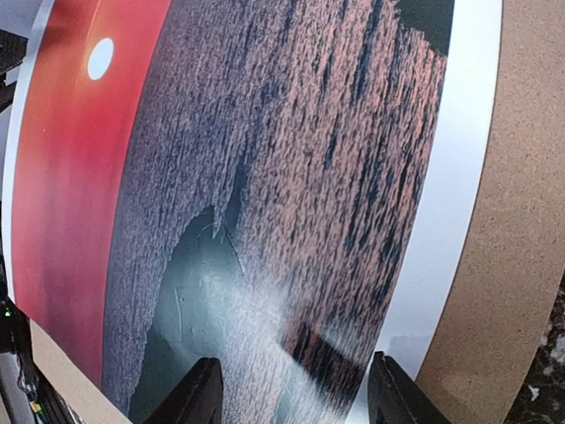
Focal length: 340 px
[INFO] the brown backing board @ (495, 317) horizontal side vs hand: right
